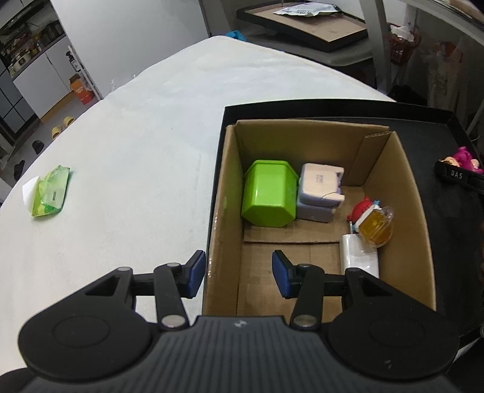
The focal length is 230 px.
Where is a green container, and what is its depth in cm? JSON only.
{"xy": [271, 180], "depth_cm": 20.2}
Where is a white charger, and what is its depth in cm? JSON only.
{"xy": [357, 253], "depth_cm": 18.2}
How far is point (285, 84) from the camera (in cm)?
37.1
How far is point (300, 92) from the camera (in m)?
0.352
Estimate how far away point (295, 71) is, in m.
0.388
